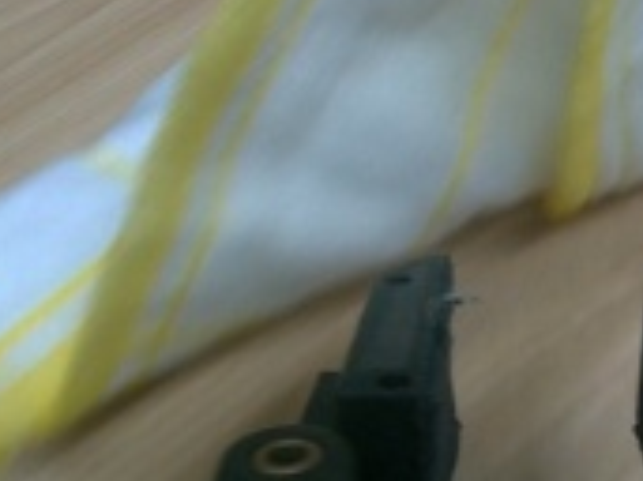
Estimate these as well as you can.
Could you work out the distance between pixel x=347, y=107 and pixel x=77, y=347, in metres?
0.055

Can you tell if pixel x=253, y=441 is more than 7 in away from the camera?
No

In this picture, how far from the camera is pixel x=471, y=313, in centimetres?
14.4

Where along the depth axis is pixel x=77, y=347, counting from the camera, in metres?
0.132

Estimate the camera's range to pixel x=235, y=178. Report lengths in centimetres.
12.6

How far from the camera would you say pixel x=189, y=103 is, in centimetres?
12.0

